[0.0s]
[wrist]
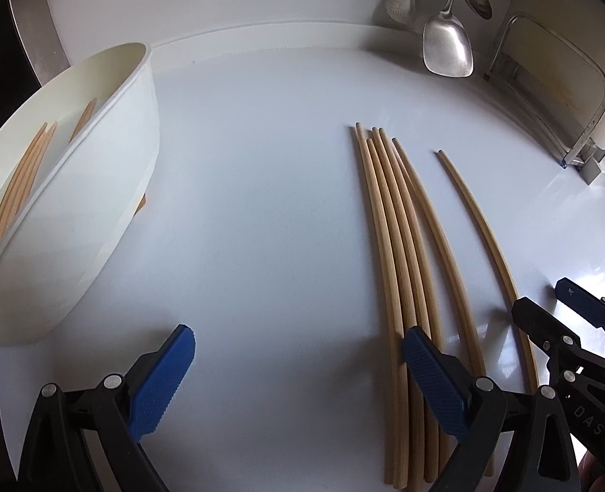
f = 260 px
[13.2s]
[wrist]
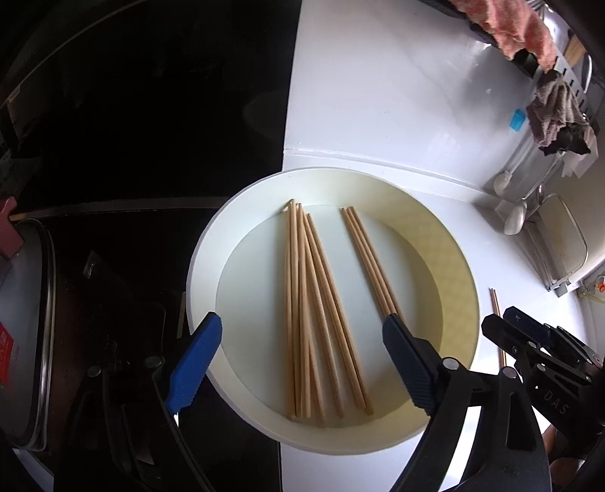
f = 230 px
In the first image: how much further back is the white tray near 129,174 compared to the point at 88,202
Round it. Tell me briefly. By about 3 cm.
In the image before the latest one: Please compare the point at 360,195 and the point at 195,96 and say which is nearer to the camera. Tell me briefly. The point at 360,195 is closer.
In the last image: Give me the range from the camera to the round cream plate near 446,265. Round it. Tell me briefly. It's roughly 25 cm from the lens.
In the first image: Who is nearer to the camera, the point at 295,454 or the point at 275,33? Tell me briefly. The point at 295,454.
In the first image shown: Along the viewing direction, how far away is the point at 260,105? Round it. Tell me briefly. 21 cm.
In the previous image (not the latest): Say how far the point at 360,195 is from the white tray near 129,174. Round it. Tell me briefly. I'd say 14 cm.
